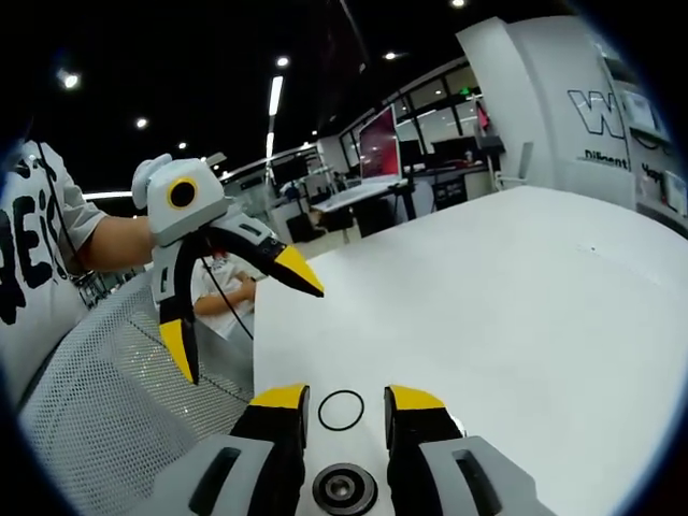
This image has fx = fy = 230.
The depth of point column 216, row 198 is 17.4 centimetres.
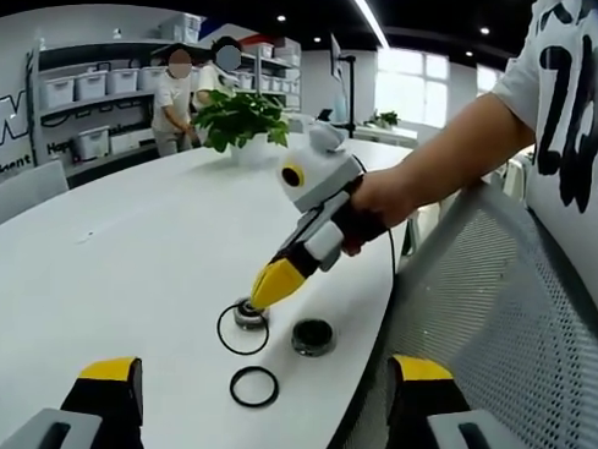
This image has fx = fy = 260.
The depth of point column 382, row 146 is 166.8 centimetres.
